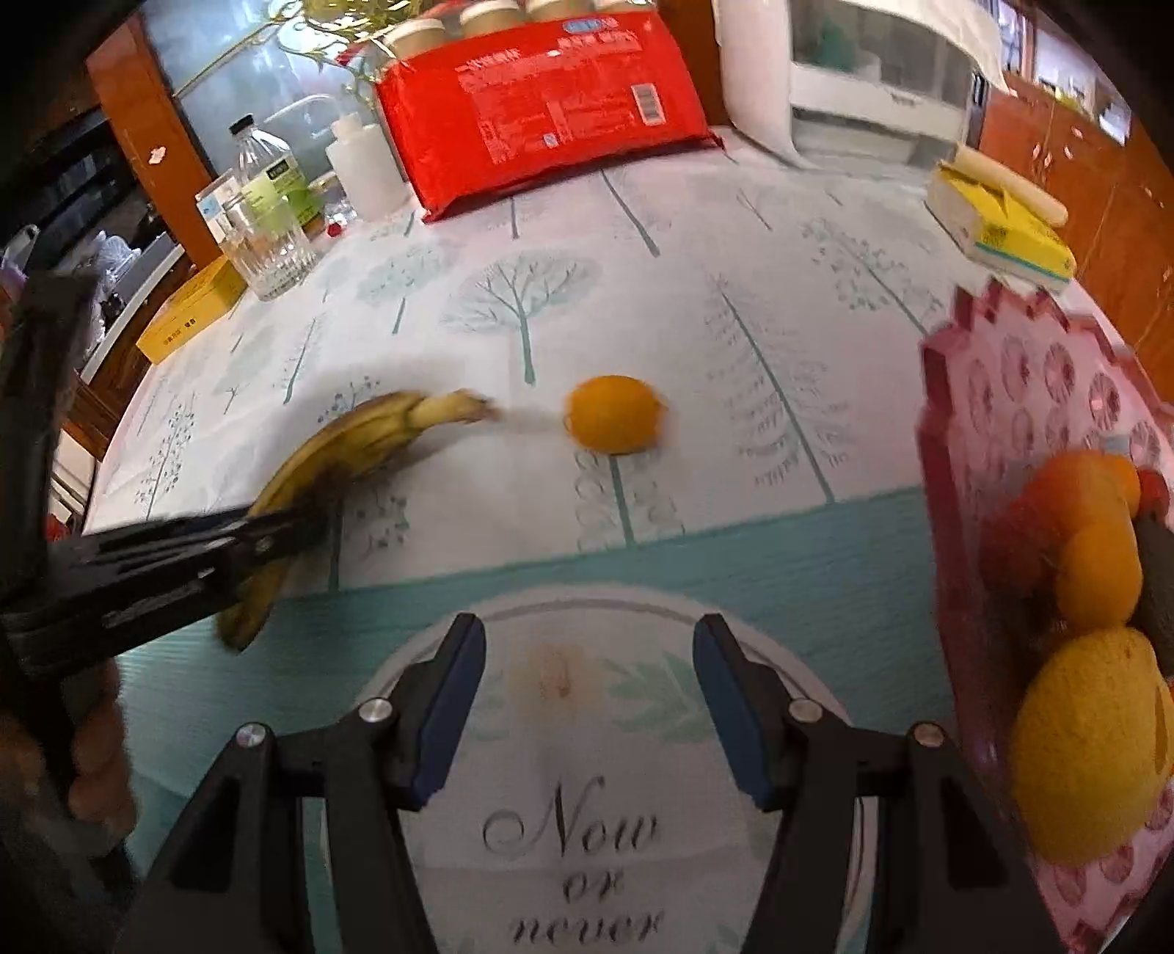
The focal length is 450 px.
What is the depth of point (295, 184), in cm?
32.3
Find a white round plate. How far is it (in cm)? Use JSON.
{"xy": [588, 771], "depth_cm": 12.5}
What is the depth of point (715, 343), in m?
0.200
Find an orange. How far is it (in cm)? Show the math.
Pixel: (615, 413)
Endpoints: (564, 411), (663, 421)
Size in the image = √((663 − 564)² + (421 − 411)²) = 100 px
Physical size ≈ 3.8 cm
Depth = focal length × physical size ÷ size in the image = 450 × 3.8 ÷ 100 = 17.1 cm
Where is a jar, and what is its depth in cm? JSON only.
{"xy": [265, 221], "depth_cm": 27.6}
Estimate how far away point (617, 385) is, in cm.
16.1
